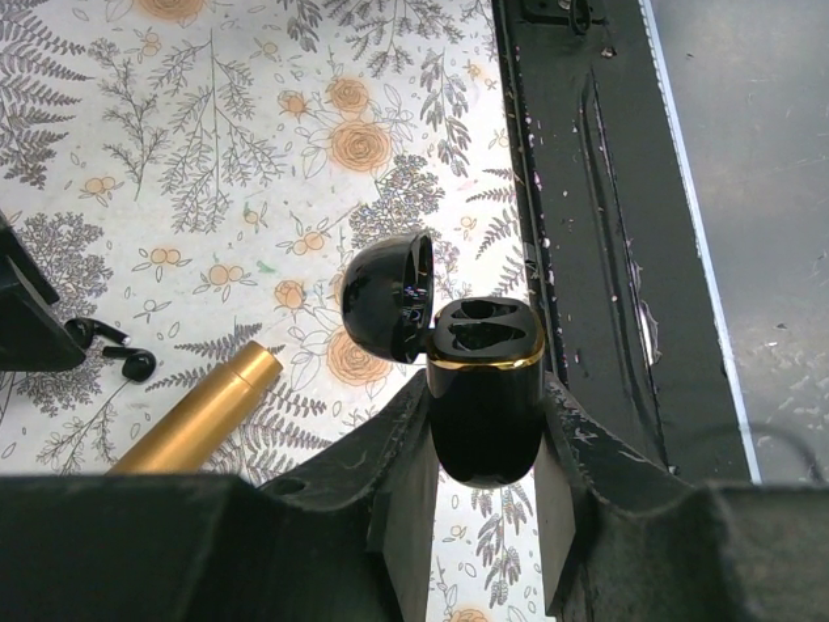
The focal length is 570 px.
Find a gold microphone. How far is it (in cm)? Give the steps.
Position in the image: (185, 438)
Opposite edges: (180, 402), (221, 445)
Apparent span = √((221 − 180)² + (445 − 402)²) = 59 px
Physical span ≈ 3.1 cm
Depth = focal length × physical span ÷ apparent span = 570 × 3.1 ÷ 59 = 29.9 cm
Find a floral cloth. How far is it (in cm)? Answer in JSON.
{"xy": [204, 136], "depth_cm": 36.8}
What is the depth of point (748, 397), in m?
0.396
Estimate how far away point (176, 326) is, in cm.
33.1
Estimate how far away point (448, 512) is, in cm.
33.4
